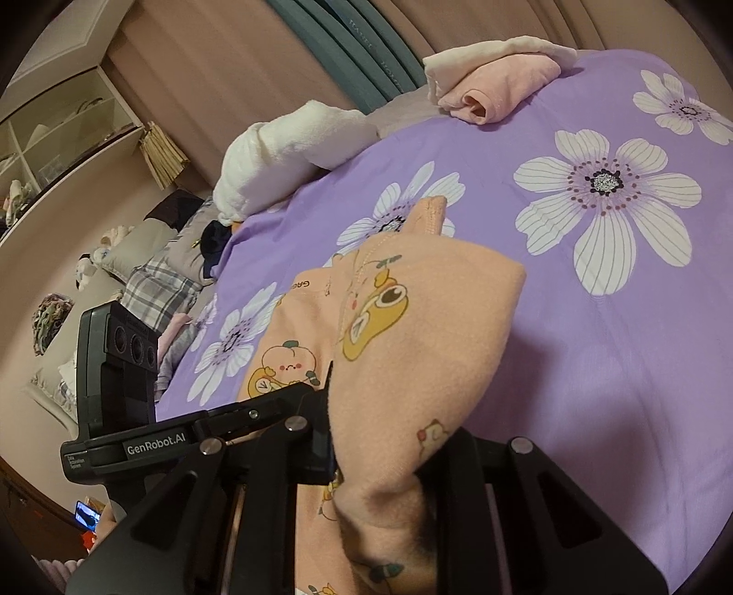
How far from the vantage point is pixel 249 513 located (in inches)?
1.77

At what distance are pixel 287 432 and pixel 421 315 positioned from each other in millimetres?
56

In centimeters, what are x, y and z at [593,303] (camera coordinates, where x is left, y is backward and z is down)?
(-14.9, -14.2, 0.3)

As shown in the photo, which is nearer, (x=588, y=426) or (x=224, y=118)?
(x=588, y=426)

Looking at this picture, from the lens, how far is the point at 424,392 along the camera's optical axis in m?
0.07

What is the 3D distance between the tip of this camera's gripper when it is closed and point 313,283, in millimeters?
114

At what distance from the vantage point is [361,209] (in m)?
0.48

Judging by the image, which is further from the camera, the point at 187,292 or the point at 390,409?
the point at 187,292

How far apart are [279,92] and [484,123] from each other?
1.18m

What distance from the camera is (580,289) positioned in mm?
155

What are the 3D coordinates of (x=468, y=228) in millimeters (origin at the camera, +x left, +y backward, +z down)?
(-106, -278, -74)

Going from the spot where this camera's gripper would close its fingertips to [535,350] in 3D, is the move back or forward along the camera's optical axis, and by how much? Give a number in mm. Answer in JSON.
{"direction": "forward", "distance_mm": 24}

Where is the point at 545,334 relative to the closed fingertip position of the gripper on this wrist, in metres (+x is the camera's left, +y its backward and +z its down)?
(-0.114, -0.026, -0.013)

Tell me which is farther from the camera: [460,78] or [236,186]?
[236,186]

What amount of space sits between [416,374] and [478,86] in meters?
0.44

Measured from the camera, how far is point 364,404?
0.07m

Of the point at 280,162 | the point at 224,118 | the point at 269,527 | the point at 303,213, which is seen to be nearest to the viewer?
the point at 269,527

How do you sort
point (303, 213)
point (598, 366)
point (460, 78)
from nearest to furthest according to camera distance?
point (598, 366), point (460, 78), point (303, 213)

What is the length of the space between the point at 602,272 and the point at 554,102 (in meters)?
0.34

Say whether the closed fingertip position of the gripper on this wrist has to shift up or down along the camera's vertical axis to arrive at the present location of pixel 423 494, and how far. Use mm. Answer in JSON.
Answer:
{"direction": "down", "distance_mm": 21}

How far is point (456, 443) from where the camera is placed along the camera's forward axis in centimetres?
7.3

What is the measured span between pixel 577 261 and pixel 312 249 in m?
0.43

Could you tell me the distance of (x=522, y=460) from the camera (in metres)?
0.06

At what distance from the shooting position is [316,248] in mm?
499

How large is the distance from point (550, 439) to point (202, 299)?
102.7 cm

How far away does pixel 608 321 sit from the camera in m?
0.13

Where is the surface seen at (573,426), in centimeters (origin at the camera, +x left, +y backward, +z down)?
(-10.9, -10.8, 6.8)
